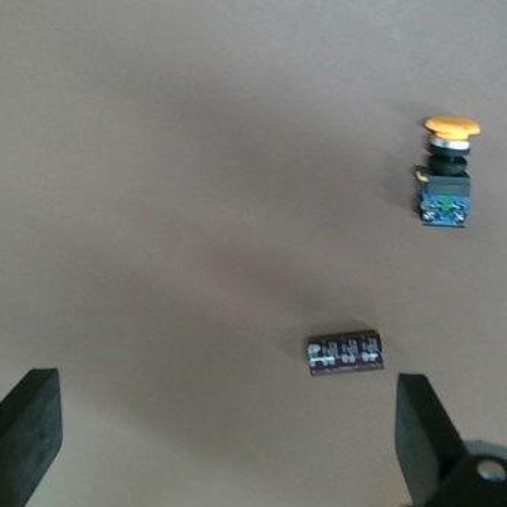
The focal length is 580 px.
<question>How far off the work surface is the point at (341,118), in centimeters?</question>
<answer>0.0 cm</answer>
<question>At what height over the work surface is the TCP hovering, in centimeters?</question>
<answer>30.9 cm</answer>
